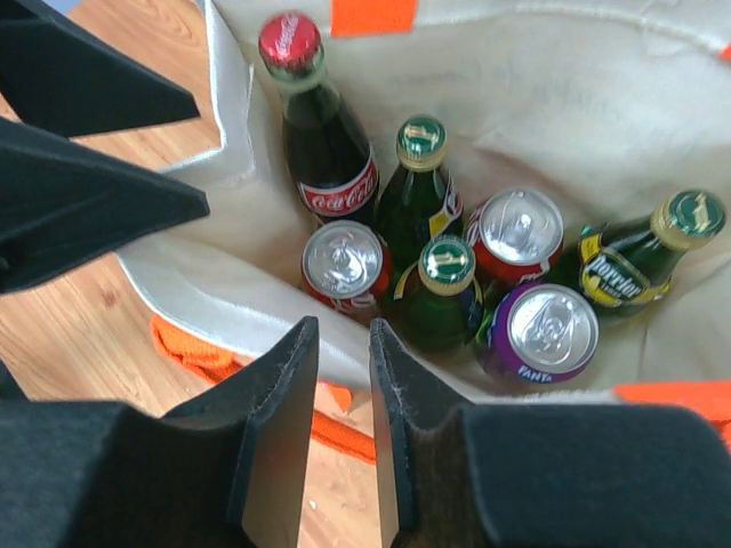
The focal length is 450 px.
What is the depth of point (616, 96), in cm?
22.7
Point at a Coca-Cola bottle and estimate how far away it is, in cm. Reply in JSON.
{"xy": [326, 150], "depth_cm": 25.0}
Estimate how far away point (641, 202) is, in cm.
25.7
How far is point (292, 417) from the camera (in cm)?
10.4
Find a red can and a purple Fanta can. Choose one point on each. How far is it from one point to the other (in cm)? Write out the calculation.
Red can: pixel (344, 260), depth ≈ 29.8 cm
Purple Fanta can: pixel (551, 329), depth ≈ 27.5 cm
Gap across the image ≈ 13.6 cm
Depth gap = 29.8 - 27.5 = 2.3 cm
Total distance = √(gap across the image² + depth gap²) = √(13.6² + 2.3²) = 13.8 cm
